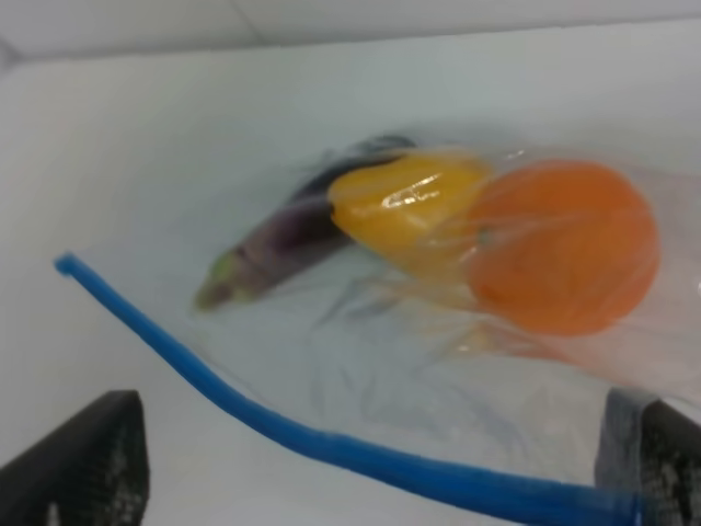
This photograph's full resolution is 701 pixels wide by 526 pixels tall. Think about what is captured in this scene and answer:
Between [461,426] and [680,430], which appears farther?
[461,426]

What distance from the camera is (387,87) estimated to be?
0.435 m

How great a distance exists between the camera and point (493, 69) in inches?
15.61

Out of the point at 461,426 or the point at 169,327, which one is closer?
the point at 461,426

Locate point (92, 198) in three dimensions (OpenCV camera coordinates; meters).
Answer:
(-0.203, -0.051, 0.525)

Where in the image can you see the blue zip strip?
(330,444)

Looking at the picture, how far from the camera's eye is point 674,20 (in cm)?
34.3

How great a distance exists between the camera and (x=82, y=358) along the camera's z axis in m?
0.445

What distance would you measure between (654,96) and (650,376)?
0.461 ft

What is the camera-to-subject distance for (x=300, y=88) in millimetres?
473

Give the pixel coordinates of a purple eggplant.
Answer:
(286,241)

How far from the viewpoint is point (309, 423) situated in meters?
0.342

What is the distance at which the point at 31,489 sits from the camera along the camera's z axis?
0.320 ft

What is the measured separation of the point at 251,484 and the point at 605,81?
0.277 meters

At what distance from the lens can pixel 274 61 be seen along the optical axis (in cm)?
50.2

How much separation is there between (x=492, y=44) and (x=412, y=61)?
0.055 m

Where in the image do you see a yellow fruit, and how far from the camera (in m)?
(412,202), 0.335 m

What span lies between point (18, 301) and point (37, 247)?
0.047 m

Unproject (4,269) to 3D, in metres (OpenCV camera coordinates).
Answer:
(-0.274, 0.004, 0.531)
